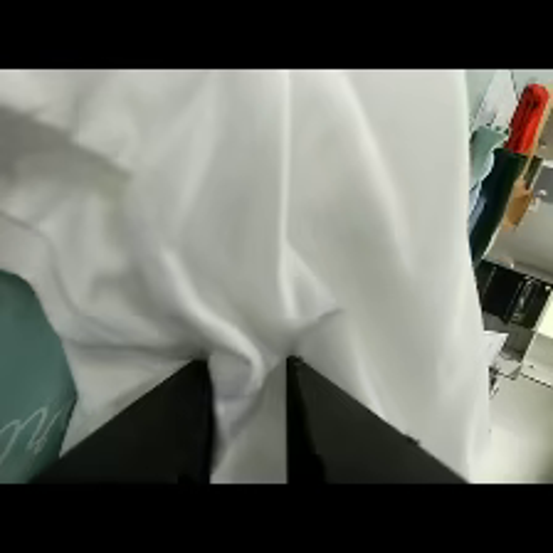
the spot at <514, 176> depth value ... 828 mm
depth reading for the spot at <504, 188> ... 844 mm
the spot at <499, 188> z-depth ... 843 mm
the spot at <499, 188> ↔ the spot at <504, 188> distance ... 7 mm
